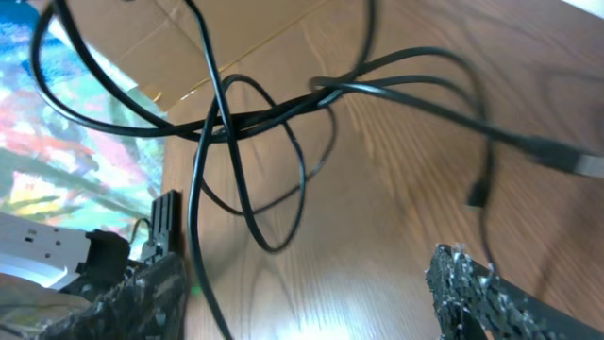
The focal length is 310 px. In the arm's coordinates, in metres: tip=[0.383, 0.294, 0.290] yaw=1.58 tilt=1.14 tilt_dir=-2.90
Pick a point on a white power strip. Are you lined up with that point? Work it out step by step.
White power strip: at (39, 250)
Where the gripper would land, going straight down: below the image
Offset right in the image ≈ -0.390 m
Offset up in the image ≈ 0.109 m
Image right, in the arm's axes = (cos(yaw), sin(yaw)) = (cos(1.58), sin(1.58)) = (-0.009, 1.000)
Image up, in the arm's axes = (-sin(yaw), cos(yaw)) = (-1.000, -0.009)
Move = offset right · image right + offset up · image up = -0.390 · (-0.009, 1.000) + 0.109 · (-1.000, -0.009) = (-0.105, -0.391) m
Goal = tip + move = (0.383, 0.294) + (-0.105, -0.391) = (0.278, -0.097) m
Length of the move = √((-0.105)² + (-0.391)²) = 0.405 m
Lined up (within 0.02 m)? 0.405 ≥ 0.02, so no
